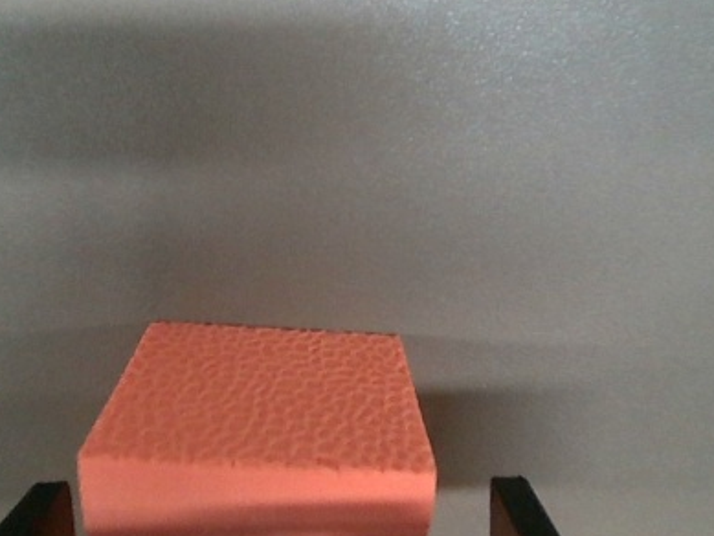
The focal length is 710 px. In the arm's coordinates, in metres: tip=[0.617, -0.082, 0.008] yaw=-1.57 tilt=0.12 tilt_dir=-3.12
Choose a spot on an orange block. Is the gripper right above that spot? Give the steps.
Orange block: at (257, 516)
Where the gripper would land: (284, 500)
Error right in the image: about -0.002 m
Error up in the image: about 0.022 m, ignoring height (the point only appears below the landing spot because of the viewpoint)
Image right, in the arm's axes = (cos(yaw), sin(yaw)) = (cos(-1.57), sin(-1.57)) = (0.001, -1.000)
Image up, in the arm's axes = (-sin(yaw), cos(yaw)) = (1.000, 0.001)
Move = error right * image right + error up * image up = -0.002 * (0.001, -1.000) + 0.022 * (1.000, 0.001) = (0.022, 0.002) m
Goal = tip + move = (0.617, -0.082) + (0.022, 0.002) = (0.639, -0.080) m
Distance to move = sqrt(0.022^2 + 0.002^2) = 0.022 m
Lined up (within 0.02 m)? 0.022 >= 0.02, so no
